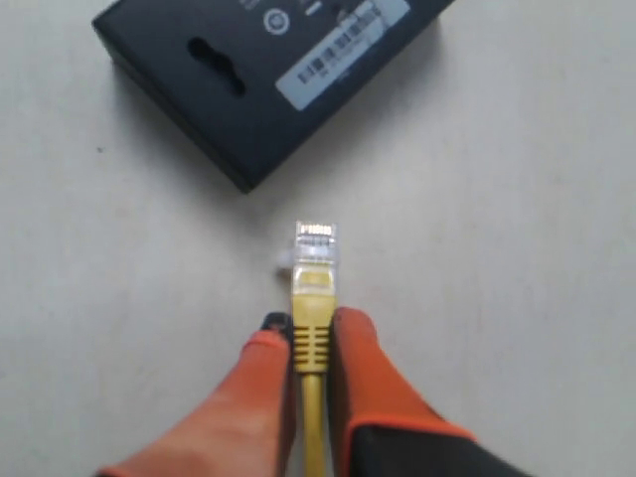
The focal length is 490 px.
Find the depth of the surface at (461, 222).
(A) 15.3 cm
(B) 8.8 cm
A
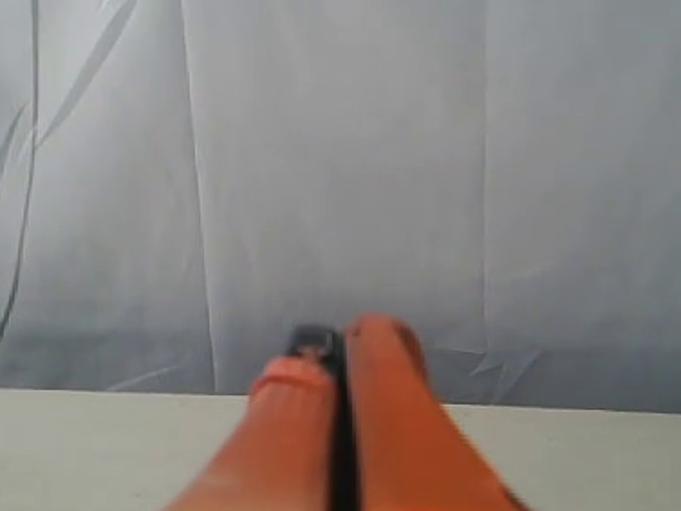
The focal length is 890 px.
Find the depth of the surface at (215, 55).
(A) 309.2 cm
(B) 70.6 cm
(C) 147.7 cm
B
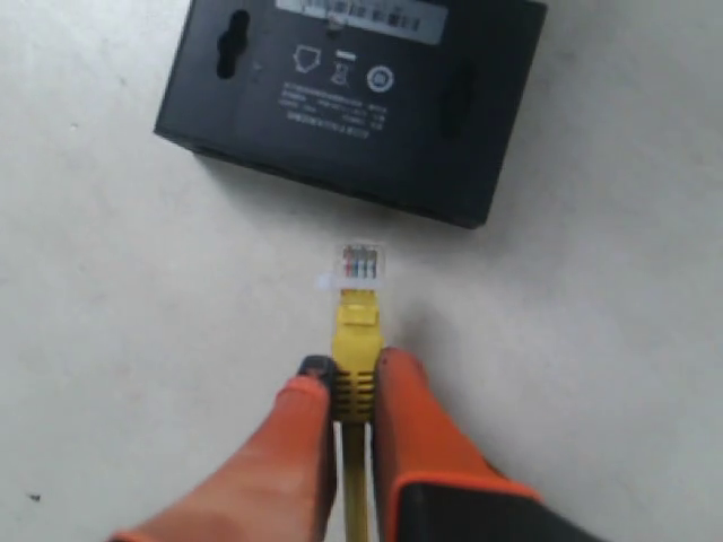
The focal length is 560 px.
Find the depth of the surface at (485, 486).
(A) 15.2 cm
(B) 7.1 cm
B
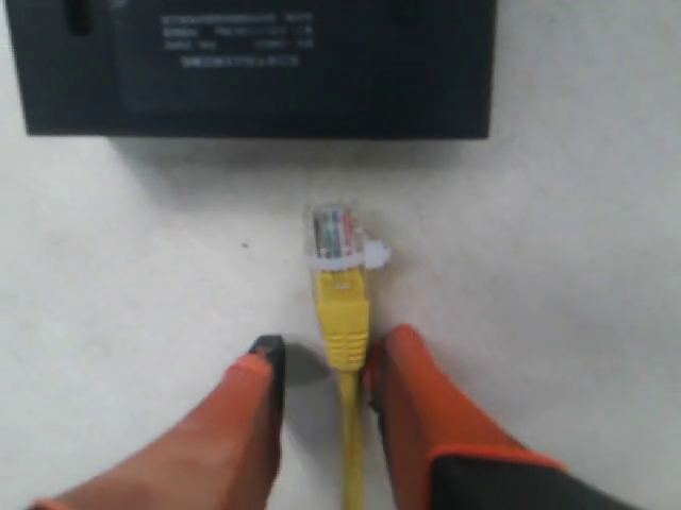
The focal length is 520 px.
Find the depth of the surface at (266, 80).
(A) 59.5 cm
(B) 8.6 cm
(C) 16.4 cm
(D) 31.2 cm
B
